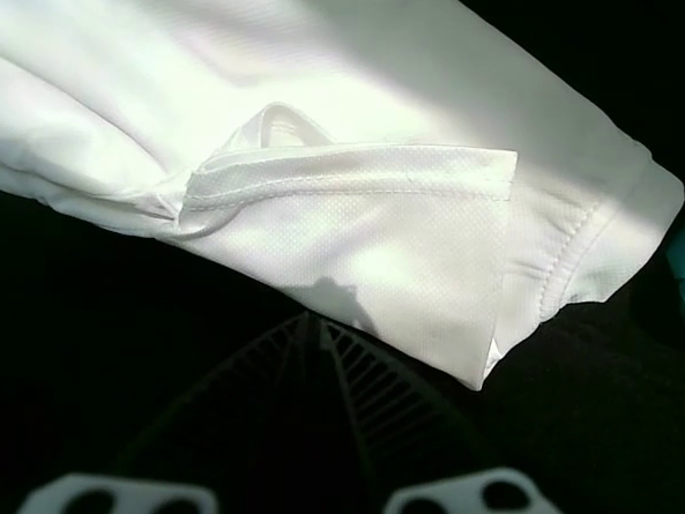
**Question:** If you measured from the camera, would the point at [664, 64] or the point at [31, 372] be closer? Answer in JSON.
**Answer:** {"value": "point at [664, 64]"}

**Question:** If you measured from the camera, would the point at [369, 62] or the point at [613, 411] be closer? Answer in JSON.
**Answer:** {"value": "point at [369, 62]"}

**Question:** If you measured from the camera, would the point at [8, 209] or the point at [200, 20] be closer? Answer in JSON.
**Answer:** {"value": "point at [200, 20]"}

